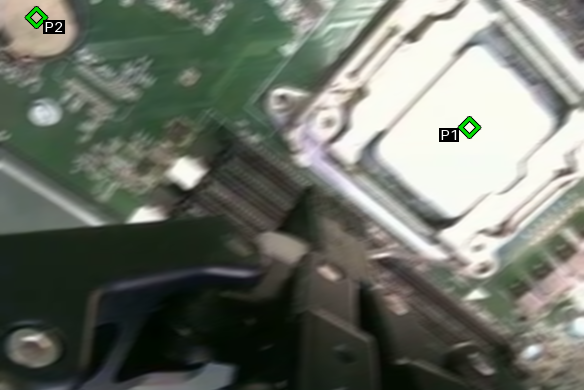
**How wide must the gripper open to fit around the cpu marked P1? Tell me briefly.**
The span of the cpu marked P1 from edge to edge is 5 cm.

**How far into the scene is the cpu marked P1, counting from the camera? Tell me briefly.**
The distance from the camera to the cpu marked P1 is 18 cm.

